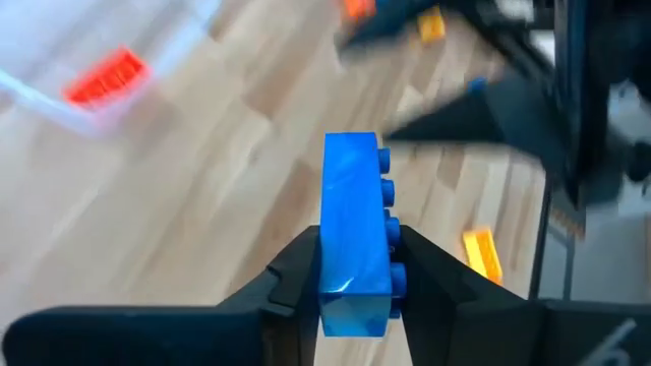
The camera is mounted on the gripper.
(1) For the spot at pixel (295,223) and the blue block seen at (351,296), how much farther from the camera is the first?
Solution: 26 cm
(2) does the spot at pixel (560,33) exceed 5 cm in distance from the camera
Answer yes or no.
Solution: yes
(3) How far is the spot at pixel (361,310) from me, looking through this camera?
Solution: 9 cm
